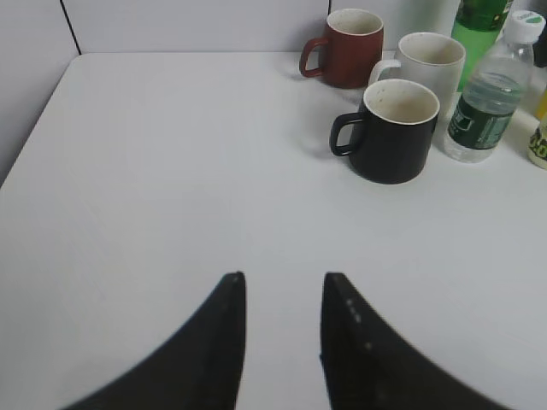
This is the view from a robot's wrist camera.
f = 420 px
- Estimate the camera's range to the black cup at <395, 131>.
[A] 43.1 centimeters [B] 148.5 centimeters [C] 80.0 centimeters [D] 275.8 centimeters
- A
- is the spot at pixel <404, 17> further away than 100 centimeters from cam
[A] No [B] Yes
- A
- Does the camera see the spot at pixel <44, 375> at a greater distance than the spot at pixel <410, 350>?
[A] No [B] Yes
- B
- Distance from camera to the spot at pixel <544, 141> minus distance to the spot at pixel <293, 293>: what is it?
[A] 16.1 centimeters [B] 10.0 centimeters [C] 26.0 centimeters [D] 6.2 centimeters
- B
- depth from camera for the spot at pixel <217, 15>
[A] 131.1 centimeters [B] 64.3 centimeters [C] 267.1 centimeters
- B
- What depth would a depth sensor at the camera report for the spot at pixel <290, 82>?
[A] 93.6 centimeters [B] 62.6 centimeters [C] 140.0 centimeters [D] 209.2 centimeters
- B
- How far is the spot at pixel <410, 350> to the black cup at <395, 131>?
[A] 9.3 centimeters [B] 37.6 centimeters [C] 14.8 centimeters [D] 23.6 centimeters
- B
